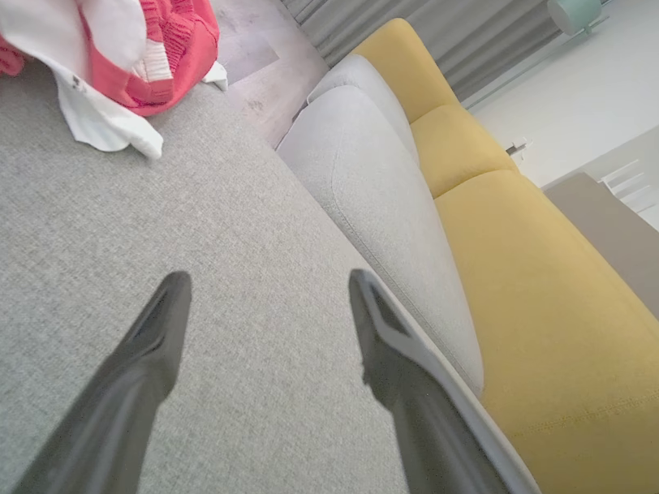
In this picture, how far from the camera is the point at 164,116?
25.5 centimetres
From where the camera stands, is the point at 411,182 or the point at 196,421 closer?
the point at 196,421
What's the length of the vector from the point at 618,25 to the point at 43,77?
353.4 centimetres
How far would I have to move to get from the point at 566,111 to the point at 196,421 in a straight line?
264.9 centimetres
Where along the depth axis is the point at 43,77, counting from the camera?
18.0 centimetres
